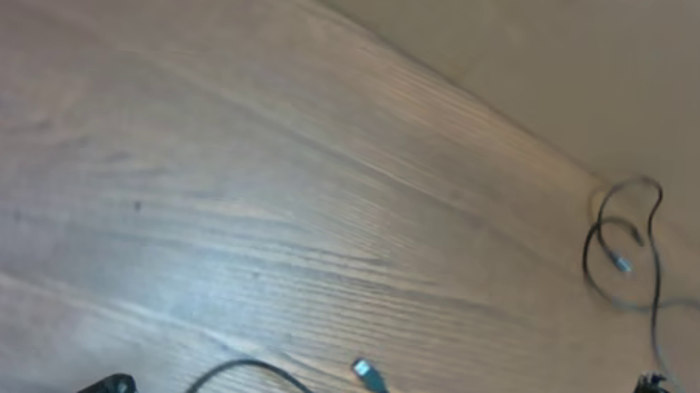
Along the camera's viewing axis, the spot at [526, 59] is 57 cm out.
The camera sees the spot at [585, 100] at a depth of 61 cm.
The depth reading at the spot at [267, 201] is 49 cm.
